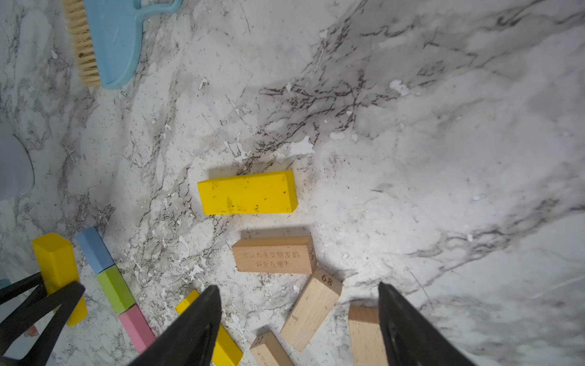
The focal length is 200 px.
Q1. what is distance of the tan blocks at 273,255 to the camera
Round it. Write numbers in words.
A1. Eighteen centimetres.

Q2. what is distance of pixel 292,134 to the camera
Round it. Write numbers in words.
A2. Sixteen centimetres.

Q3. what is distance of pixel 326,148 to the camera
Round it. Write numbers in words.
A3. Fifteen centimetres.

